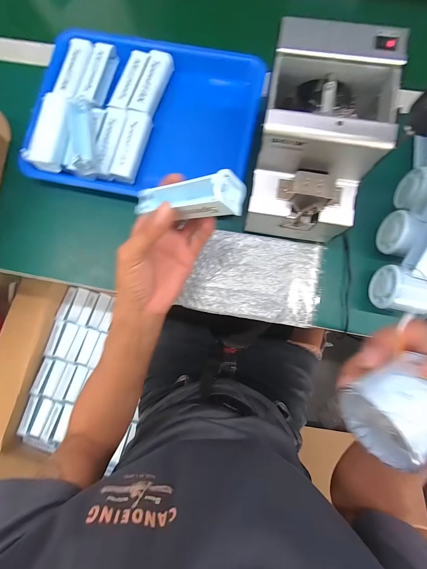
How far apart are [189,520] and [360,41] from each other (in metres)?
0.47

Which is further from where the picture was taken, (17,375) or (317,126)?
(17,375)

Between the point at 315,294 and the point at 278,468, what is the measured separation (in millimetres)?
227

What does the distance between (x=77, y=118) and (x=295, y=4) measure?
0.52m

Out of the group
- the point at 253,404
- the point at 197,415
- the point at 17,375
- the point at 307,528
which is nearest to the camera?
the point at 307,528

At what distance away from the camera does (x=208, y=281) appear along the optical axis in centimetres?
37.1

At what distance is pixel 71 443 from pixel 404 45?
57.0 cm

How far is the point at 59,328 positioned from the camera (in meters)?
0.74

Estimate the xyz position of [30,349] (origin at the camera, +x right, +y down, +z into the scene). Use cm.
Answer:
(-49.8, 17.7, 69.2)

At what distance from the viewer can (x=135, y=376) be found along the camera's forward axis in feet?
1.08

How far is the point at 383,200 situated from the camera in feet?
1.23

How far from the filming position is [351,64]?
9.89 inches

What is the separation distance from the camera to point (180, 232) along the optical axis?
286mm

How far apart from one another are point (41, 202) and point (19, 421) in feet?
2.05

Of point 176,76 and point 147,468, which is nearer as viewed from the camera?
point 147,468

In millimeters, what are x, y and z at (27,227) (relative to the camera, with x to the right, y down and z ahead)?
(-339, -104, 463)

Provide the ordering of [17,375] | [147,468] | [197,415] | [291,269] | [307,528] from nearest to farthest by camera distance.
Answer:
1. [307,528]
2. [147,468]
3. [291,269]
4. [197,415]
5. [17,375]

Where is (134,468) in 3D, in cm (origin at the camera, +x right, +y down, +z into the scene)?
(-9.0, 21.0, 28.9)

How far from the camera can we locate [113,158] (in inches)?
14.65

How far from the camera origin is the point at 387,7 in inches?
17.34

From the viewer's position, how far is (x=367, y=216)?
0.38 metres

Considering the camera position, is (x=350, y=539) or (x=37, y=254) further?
(x=37, y=254)

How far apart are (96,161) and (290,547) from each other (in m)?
0.48
